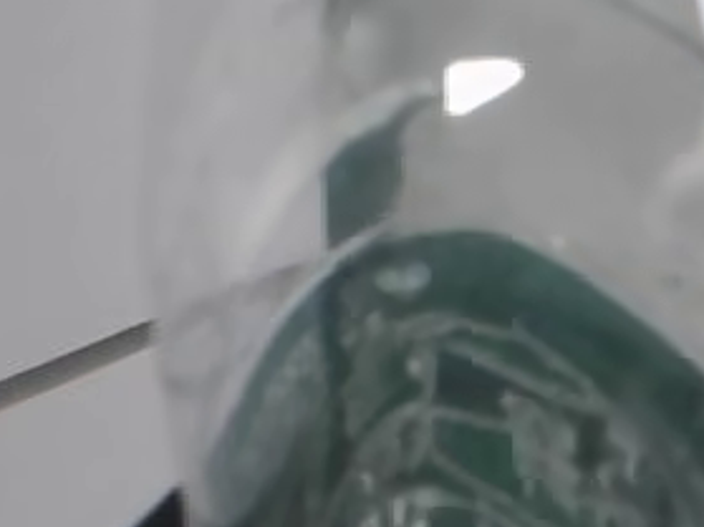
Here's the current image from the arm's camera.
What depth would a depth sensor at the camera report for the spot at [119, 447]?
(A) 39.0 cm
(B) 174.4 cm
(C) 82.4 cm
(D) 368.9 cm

A

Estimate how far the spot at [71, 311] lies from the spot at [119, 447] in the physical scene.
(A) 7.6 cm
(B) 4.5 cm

B

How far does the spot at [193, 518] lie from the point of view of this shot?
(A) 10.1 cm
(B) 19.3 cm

A

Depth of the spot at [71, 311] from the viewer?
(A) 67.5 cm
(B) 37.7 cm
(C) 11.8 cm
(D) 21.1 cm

B

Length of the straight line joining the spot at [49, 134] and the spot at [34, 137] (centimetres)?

0.4 cm.

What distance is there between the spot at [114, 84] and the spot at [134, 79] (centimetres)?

0.6 cm.

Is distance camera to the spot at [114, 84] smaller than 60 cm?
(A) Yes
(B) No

A

